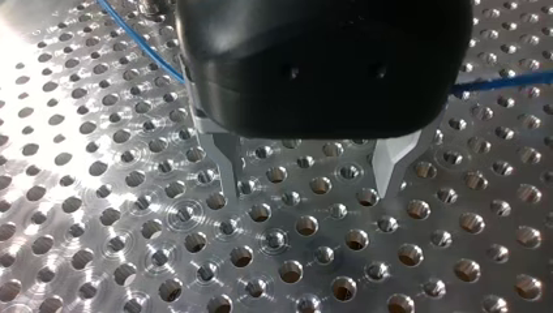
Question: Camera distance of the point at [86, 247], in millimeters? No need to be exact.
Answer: about 162 millimetres

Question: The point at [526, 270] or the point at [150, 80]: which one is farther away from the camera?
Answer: the point at [150, 80]

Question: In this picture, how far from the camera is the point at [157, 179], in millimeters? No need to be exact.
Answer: about 178 millimetres

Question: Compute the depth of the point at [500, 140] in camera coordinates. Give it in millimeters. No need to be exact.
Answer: about 176 millimetres

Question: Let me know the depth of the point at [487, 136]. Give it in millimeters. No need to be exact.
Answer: about 178 millimetres

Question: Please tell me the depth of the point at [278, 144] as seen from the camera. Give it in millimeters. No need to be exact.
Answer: about 184 millimetres

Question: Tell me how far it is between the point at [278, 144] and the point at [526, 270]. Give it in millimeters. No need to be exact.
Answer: about 110 millimetres

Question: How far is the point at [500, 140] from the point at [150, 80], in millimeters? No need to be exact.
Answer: about 176 millimetres

